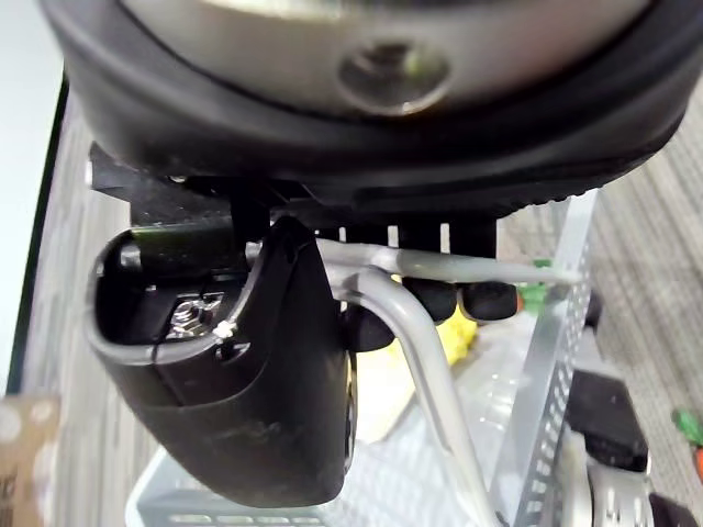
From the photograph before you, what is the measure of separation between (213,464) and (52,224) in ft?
5.499

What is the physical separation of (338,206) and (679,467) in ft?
2.248

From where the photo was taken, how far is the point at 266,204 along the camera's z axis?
0.233ft

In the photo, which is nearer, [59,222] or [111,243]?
[111,243]

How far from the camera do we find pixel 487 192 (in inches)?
2.69

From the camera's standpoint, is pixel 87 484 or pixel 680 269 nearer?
pixel 680 269

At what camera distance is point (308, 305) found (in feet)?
0.239

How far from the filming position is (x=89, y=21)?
1.59 inches

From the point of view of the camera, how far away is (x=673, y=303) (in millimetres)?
505

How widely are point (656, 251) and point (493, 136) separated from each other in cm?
64.5

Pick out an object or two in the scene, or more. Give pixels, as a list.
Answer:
- yellow vegetable (460,333)
- basket (538,422)

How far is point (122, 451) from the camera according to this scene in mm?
988

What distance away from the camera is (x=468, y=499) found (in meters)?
0.122

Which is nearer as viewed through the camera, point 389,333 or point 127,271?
point 127,271

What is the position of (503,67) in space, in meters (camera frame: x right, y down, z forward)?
(0.019, -0.027, 0.045)

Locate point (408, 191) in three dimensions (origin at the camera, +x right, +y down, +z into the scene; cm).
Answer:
(0.9, -1.5, 6.4)

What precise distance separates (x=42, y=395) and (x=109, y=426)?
43.3 centimetres

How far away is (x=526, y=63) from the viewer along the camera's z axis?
45mm
